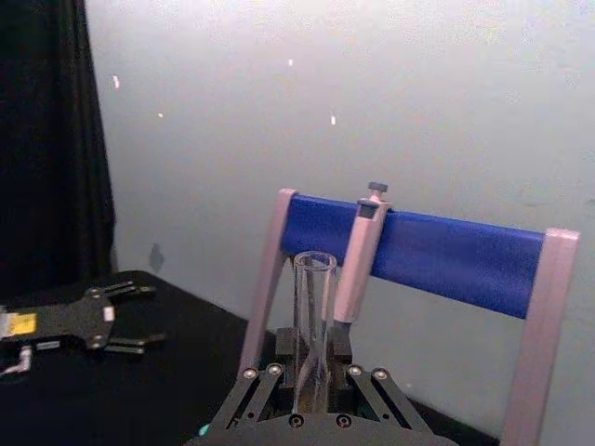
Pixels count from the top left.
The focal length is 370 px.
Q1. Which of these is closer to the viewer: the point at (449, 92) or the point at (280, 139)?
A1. The point at (449, 92)

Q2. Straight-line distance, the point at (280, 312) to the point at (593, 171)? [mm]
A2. 470 mm

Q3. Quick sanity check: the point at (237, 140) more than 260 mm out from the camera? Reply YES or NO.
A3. YES

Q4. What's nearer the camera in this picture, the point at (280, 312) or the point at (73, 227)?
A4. The point at (280, 312)

